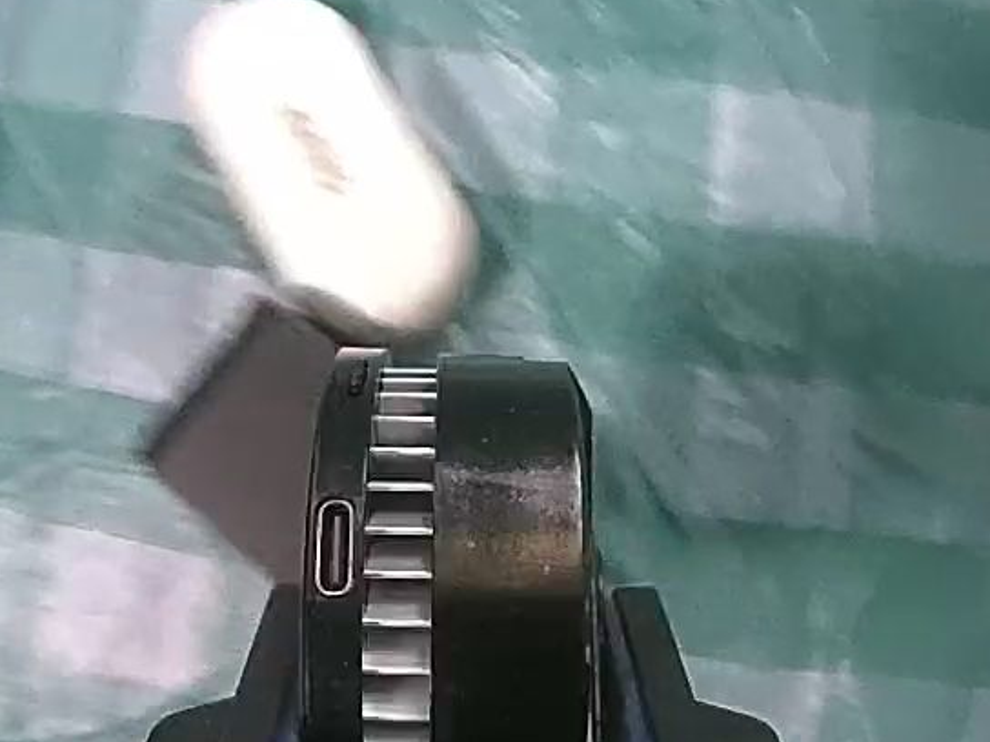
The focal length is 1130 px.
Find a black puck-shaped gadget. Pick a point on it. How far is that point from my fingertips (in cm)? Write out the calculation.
Where the fingertips would meet: at (472, 650), depth ≈ 12.9 cm
Black puck-shaped gadget: at (443, 588), depth ≈ 10.3 cm
Forward = object depth − fingertip depth = 10.3 − 12.9 = -2.6 cm
Right of the fingertips ≈ -0.3 cm
Down from the fingertips ≈ -1.4 cm
Distance = √(forward² + right² + down²) = √((-2.6)² + (-0.3)² + (-1.4)²) = 3.0 cm
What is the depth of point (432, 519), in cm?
10.4
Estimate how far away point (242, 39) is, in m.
0.211
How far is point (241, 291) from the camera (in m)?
0.233
